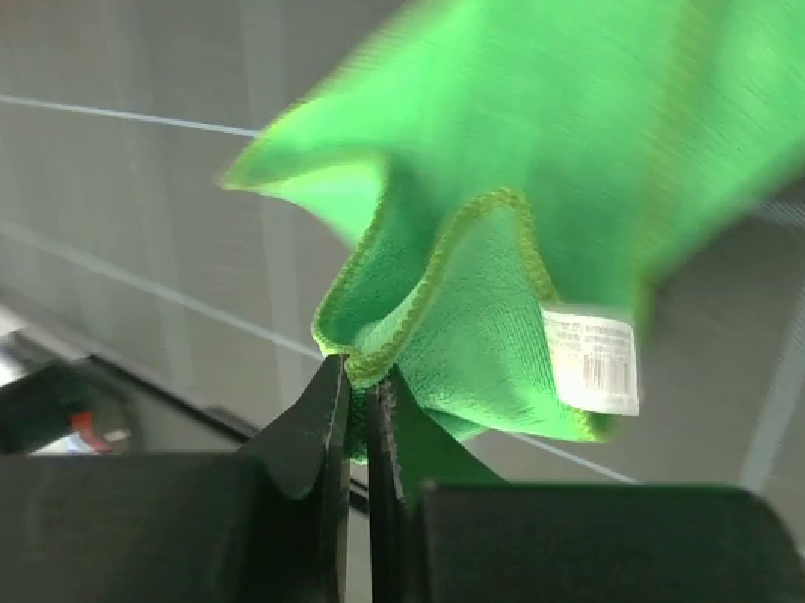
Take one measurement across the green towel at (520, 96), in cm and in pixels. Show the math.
True size: about 12.7 cm
Opposite edges: (406, 6), (703, 242)
Apparent size = sqrt((703 - 406)^2 + (242 - 6)^2) = 379 px
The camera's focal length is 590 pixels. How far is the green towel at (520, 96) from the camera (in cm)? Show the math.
Distance = focal length * true size / apparent size = 590 * 12.7 / 379 = 19.8 cm
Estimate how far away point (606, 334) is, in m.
0.151
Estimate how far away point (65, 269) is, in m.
0.460
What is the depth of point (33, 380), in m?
0.489
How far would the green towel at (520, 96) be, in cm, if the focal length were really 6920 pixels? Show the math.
Distance = focal length * true size / apparent size = 6920 * 12.7 / 379 = 231.9 cm
